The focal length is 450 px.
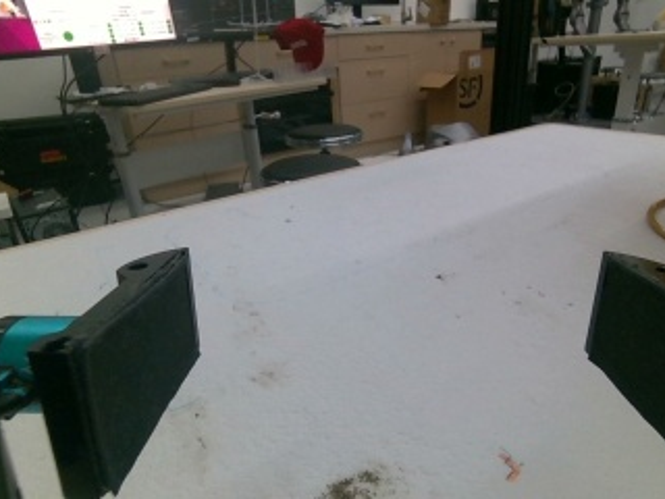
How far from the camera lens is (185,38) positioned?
1690 mm

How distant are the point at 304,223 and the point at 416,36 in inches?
116.05

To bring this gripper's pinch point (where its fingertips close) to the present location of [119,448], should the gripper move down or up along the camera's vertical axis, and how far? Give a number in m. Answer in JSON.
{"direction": "down", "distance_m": 0.022}

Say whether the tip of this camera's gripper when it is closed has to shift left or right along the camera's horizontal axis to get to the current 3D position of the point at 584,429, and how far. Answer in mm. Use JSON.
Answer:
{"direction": "right", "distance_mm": 83}

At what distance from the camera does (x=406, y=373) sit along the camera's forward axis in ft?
0.669

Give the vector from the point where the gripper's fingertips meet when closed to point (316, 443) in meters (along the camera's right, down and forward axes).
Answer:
(-0.019, 0.067, 0.059)

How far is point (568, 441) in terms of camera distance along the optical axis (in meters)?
0.163

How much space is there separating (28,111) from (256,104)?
1249 millimetres

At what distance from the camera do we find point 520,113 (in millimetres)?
1519

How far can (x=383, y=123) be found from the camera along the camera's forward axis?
3.089 metres

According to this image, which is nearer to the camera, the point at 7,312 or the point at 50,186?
the point at 7,312

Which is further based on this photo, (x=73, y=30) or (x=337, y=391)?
(x=73, y=30)

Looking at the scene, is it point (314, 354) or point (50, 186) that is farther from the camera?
point (50, 186)

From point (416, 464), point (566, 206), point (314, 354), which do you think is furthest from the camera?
point (566, 206)

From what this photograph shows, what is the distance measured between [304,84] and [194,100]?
460 millimetres

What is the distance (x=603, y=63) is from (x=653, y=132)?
182.3 centimetres

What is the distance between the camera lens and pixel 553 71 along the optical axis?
3.395 metres

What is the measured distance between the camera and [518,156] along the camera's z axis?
20.70 inches

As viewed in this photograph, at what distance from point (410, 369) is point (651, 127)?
238.0cm

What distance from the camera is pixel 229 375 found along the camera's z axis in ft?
0.696

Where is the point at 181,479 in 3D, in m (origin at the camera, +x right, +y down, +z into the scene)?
(-0.054, 0.082, 0.162)

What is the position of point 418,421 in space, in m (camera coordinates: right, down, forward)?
(0.034, 0.068, 0.178)

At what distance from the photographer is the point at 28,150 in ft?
7.517

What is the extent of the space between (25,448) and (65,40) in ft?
5.353

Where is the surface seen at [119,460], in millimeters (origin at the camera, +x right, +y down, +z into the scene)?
(-31, 31, 67)

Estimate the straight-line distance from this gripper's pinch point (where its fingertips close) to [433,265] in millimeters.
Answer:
192

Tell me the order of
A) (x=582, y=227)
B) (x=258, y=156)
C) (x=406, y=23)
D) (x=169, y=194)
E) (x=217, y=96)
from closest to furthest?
1. (x=582, y=227)
2. (x=217, y=96)
3. (x=258, y=156)
4. (x=169, y=194)
5. (x=406, y=23)
